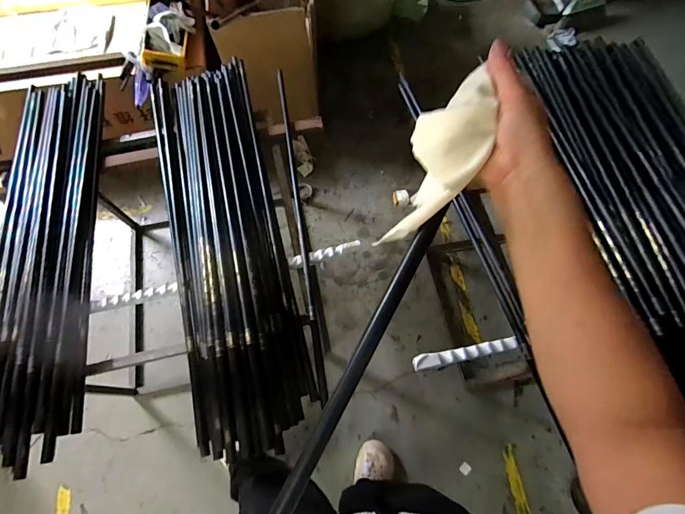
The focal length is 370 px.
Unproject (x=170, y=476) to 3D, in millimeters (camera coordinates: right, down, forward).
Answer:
(-528, 676, 1123)

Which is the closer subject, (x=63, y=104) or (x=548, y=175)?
(x=548, y=175)

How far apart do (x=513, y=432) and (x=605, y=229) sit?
0.688 meters

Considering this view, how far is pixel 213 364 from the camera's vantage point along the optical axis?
0.747 metres

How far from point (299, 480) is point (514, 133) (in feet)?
1.077

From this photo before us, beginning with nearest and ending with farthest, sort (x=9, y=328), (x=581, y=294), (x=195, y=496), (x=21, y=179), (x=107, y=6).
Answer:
1. (x=581, y=294)
2. (x=9, y=328)
3. (x=21, y=179)
4. (x=195, y=496)
5. (x=107, y=6)

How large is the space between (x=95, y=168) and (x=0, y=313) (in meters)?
0.414

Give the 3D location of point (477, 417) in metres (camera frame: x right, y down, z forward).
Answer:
(0.427, 0.508, 1.159)

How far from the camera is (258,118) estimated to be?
1077 millimetres

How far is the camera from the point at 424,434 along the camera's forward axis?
118.0 cm

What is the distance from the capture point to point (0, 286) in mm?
858

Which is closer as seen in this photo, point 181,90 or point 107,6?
point 181,90

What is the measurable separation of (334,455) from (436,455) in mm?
320

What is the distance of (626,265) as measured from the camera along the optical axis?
747 mm

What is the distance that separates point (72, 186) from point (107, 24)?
31.35 inches

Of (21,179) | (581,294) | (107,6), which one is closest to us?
(581,294)

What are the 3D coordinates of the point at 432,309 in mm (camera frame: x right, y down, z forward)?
(320, 188, 1302)

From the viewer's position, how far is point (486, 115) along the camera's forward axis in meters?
0.304

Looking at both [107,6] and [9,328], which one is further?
[107,6]

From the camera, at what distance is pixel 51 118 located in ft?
3.334

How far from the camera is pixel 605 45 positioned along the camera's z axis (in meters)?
1.026

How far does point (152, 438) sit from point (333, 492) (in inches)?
23.49

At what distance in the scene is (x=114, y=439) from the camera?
116.9 cm
